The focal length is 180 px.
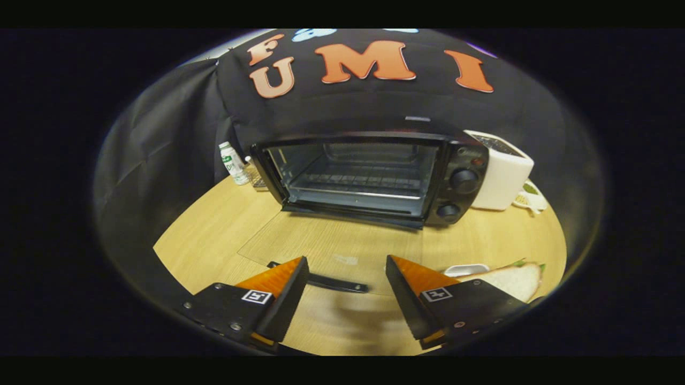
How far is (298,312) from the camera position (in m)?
0.191

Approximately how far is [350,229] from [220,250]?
0.290 metres

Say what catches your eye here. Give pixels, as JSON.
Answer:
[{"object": "black toaster oven", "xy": [374, 176]}]

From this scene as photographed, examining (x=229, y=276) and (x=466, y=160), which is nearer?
(x=466, y=160)

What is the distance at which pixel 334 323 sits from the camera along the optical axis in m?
0.175

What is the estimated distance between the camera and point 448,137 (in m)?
0.166

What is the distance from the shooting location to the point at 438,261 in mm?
230

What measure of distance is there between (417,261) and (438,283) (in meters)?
0.163

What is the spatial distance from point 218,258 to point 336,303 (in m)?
0.270

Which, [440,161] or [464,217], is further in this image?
[464,217]

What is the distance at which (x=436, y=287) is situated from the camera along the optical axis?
0.275ft

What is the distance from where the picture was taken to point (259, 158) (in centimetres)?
27.7

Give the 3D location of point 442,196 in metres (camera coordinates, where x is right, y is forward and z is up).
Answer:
(0.131, 0.217, 0.005)

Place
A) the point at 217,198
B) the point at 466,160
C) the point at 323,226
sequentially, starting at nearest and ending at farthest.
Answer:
the point at 466,160 → the point at 323,226 → the point at 217,198

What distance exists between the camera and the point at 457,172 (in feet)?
0.591

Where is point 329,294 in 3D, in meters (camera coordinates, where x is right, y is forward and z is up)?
(-0.024, 0.213, -0.153)

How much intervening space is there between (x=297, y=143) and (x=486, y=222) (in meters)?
0.382

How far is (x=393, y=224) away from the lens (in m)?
0.282
